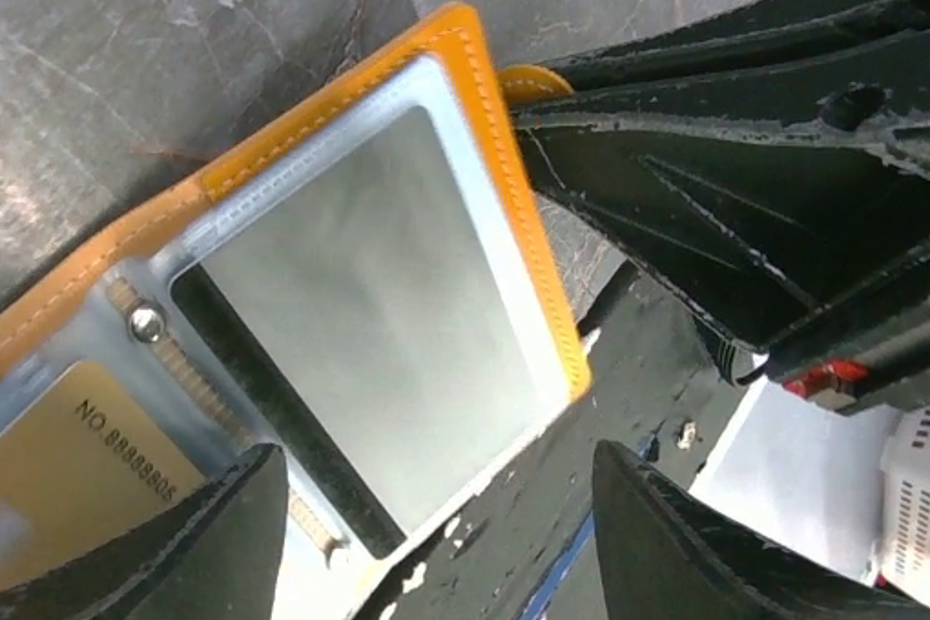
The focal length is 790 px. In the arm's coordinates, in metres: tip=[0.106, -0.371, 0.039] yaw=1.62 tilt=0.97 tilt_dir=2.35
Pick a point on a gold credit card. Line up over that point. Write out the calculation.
Gold credit card: pixel (8, 526)
Spot straight below the gripper: (371, 437)
Offset right in the picture: about -0.068 m
Offset up in the picture: about 0.006 m, ignoring height (the point only appears below the landing spot because of the viewpoint)
Picture right, in the arm's axes = (cos(yaw), sin(yaw)) = (cos(1.62), sin(1.62)) = (-0.049, 0.999)
Picture up, in the arm's axes = (-sin(yaw), cos(yaw)) = (-0.999, -0.049)
Move = offset right * picture right + offset up * picture up = -0.068 * (-0.049, 0.999) + 0.006 * (-0.999, -0.049) = (-0.003, -0.068) m
Target = tip + move = (0.106, -0.371) + (-0.003, -0.068) = (0.103, -0.439) m
Distance to move = sqrt((-0.003)^2 + (-0.068)^2) = 0.068 m
Already lined up (within 0.02 m)? 0.068 >= 0.02, so no
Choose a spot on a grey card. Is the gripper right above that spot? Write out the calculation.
Grey card: pixel (372, 325)
Spot straight below the gripper: (371, 437)
Offset right in the picture: about -0.001 m
Offset up in the picture: about 0.024 m
Picture right, in the arm's axes = (cos(yaw), sin(yaw)) = (cos(1.62), sin(1.62)) = (-0.049, 0.999)
Picture up, in the arm's axes = (-sin(yaw), cos(yaw)) = (-0.999, -0.049)
Move = offset right * picture right + offset up * picture up = -0.001 * (-0.049, 0.999) + 0.024 * (-0.999, -0.049) = (-0.024, -0.002) m
Target = tip + move = (0.106, -0.371) + (-0.024, -0.002) = (0.082, -0.373) m
Distance to move = sqrt((-0.024)^2 + (-0.002)^2) = 0.024 m
Lined up (within 0.02 m)? 0.024 >= 0.02, so no
